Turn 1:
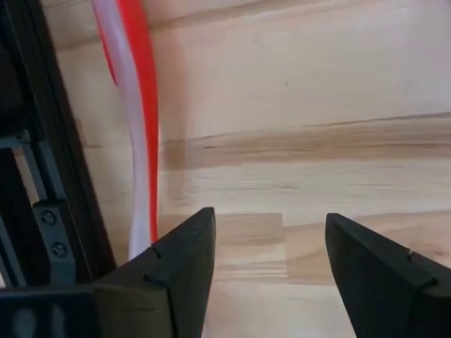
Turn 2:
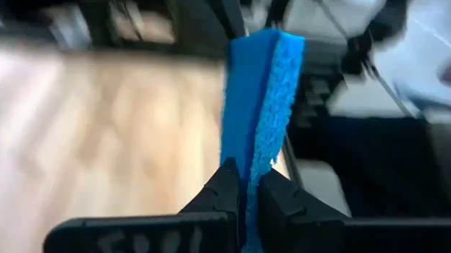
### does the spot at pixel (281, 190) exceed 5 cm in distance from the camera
yes

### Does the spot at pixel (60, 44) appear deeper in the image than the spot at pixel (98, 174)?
yes

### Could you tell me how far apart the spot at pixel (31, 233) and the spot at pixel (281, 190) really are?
Around 35.6 cm.

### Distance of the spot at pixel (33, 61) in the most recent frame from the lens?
48.4 cm.

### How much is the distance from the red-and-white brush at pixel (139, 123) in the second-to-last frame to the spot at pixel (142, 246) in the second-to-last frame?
Around 8.4 cm, point to point.

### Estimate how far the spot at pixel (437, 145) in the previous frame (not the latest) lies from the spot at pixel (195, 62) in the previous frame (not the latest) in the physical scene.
It comes to 14.6 cm.

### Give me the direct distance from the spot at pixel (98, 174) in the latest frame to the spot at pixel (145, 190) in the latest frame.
Approximately 7.5 cm.

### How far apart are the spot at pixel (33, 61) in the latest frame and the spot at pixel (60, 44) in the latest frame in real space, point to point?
About 7.2 cm.

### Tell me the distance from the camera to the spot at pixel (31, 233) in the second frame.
Maybe 28.9 cm.

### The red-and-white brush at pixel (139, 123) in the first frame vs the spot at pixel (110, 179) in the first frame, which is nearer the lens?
Pretty sure it's the red-and-white brush at pixel (139, 123) in the first frame.

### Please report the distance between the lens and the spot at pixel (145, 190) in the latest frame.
About 34.1 cm from the camera.

